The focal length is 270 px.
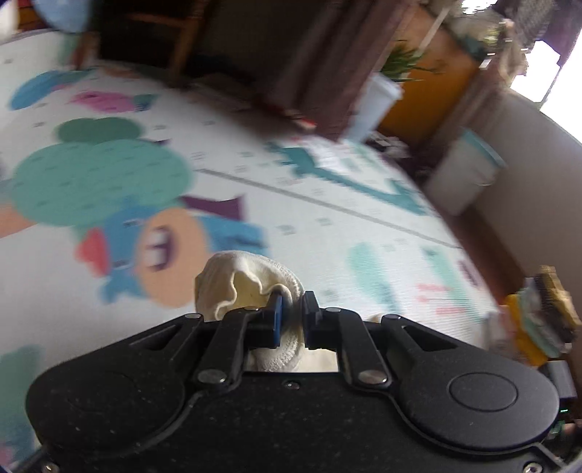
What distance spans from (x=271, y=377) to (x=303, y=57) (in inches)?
37.28

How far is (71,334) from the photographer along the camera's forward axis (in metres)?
0.206

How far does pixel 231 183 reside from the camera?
0.545 meters

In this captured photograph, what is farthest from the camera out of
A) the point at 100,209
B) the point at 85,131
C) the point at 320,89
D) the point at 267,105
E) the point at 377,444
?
the point at 267,105

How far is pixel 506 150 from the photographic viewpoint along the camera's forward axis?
130.4 cm

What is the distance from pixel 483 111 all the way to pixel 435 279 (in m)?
1.651

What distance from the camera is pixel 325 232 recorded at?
1.907ft

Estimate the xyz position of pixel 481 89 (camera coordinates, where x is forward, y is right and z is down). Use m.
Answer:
(1.396, 1.386, -1.092)

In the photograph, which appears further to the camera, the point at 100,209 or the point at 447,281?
the point at 447,281

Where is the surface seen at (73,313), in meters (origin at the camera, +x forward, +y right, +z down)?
(0.223, -0.248, 0.084)

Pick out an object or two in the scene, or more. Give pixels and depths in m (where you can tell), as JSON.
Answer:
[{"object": "beige wall", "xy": [538, 189]}, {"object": "white bin", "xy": [462, 175], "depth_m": 1.283}]

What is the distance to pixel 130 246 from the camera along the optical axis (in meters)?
0.325

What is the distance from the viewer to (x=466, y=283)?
0.751 meters

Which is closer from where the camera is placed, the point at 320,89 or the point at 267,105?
the point at 320,89

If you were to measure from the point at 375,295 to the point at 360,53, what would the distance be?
639mm

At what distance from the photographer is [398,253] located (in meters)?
0.674

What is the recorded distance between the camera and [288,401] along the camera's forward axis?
5.5 centimetres
